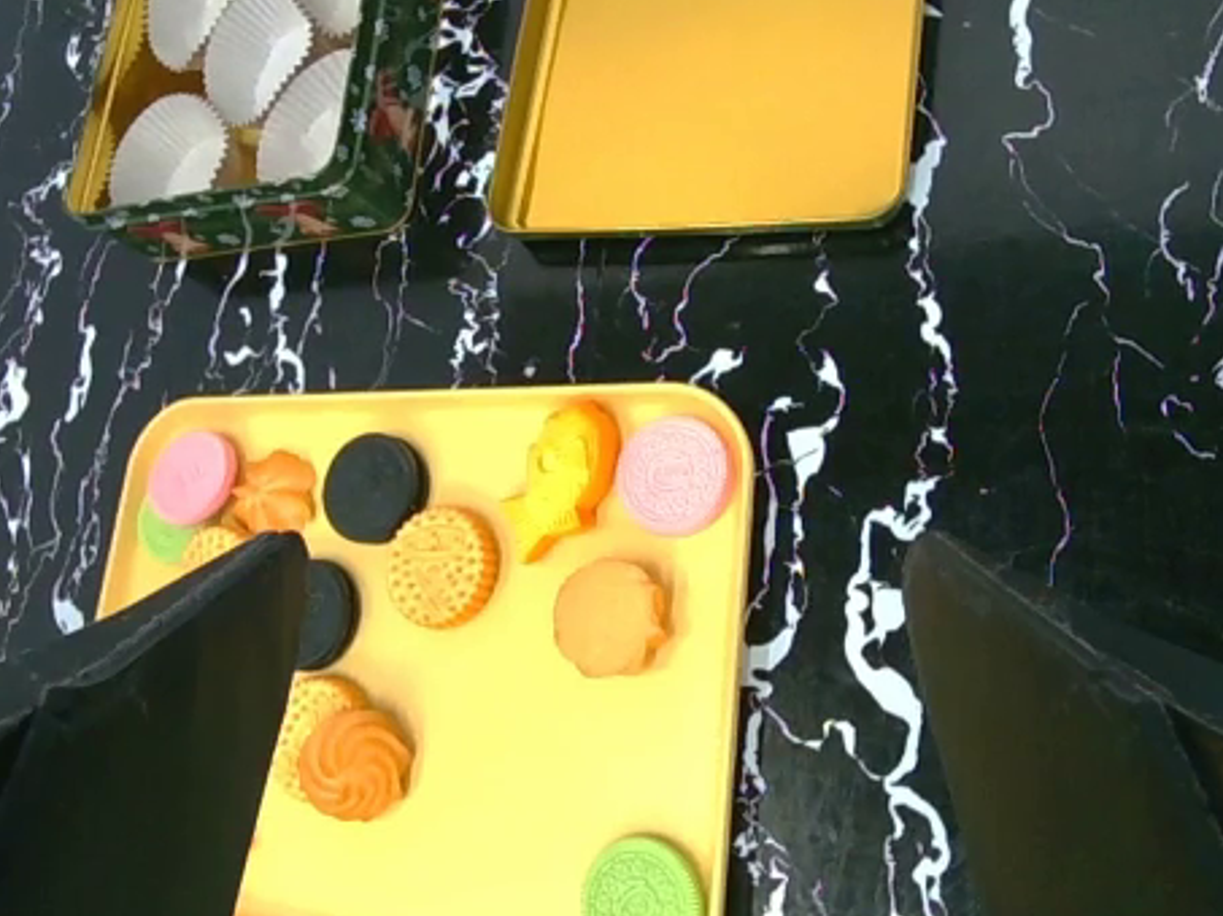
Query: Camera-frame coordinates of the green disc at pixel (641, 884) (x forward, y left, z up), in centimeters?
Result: 34.9, -0.9, -15.3
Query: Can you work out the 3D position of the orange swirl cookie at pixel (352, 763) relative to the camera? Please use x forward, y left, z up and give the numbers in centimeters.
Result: 39.5, 9.8, -12.8
